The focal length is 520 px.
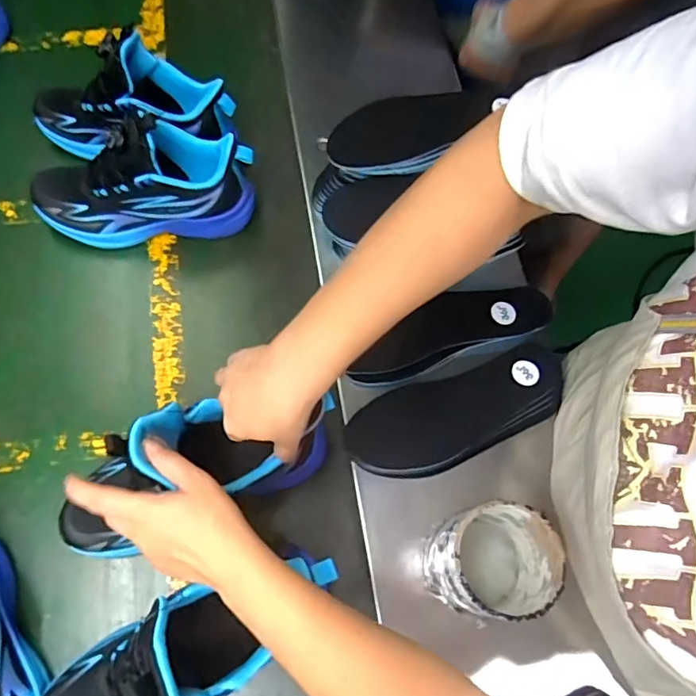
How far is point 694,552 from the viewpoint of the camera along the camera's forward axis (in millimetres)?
239

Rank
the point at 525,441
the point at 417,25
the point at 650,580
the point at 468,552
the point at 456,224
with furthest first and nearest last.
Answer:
the point at 417,25 > the point at 525,441 > the point at 468,552 > the point at 456,224 > the point at 650,580

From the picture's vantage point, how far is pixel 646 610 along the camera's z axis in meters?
0.246

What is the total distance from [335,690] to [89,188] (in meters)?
0.550

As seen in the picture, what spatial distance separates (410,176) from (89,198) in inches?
14.05

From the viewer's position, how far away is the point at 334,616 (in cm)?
31.0

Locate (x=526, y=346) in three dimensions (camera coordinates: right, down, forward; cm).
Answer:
(18.9, -0.2, 56.0)

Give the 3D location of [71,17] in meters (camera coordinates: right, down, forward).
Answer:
(-0.599, -0.715, 1.132)

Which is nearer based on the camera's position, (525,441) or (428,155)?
(428,155)

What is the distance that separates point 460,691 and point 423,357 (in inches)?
13.06

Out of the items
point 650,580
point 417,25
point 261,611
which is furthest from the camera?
point 417,25

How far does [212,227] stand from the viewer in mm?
628

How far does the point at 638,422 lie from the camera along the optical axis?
10.64 inches

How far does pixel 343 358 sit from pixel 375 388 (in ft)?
0.735

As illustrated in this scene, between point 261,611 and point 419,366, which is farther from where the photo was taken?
point 419,366

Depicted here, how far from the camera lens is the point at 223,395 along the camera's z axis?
0.384 metres

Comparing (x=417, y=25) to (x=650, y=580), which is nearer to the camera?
(x=650, y=580)

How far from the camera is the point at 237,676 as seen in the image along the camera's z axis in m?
0.374

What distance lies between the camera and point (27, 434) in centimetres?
53.3

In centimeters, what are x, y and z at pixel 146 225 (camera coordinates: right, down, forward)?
(-23.5, -14.2, 60.5)

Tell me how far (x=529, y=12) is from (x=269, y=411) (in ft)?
1.796

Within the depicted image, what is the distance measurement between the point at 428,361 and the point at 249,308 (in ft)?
0.713

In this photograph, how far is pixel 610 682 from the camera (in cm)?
46.6
